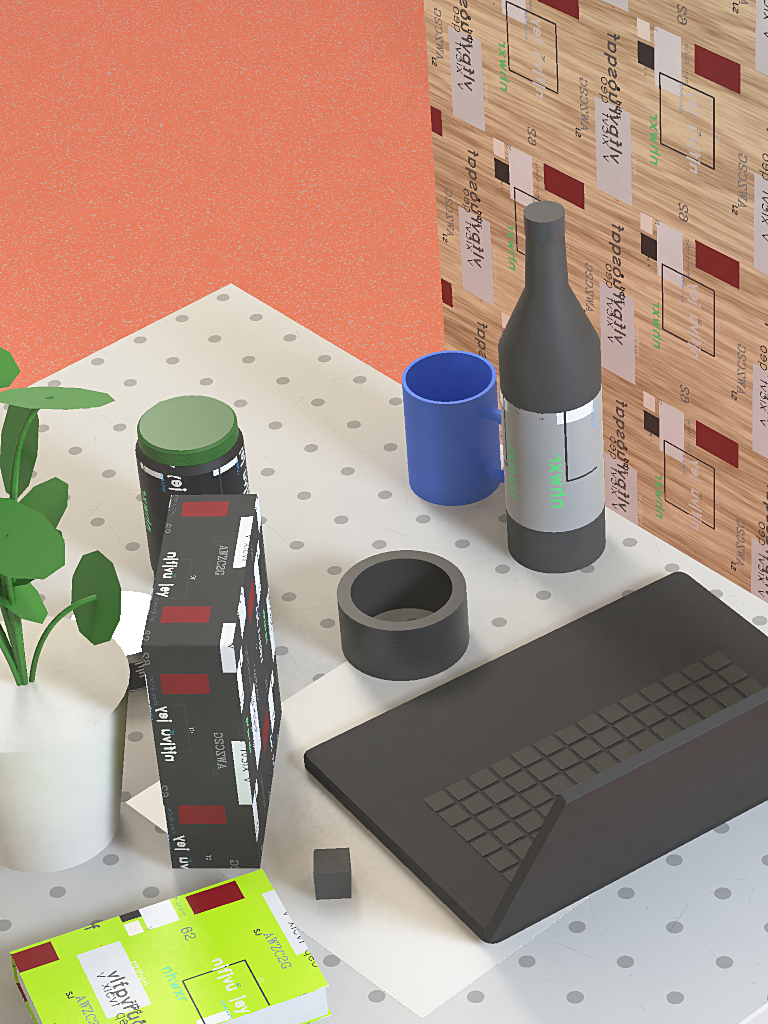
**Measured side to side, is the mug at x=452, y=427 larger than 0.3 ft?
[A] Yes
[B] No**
[B] No

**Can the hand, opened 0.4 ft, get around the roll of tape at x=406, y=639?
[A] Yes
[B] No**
[A] Yes

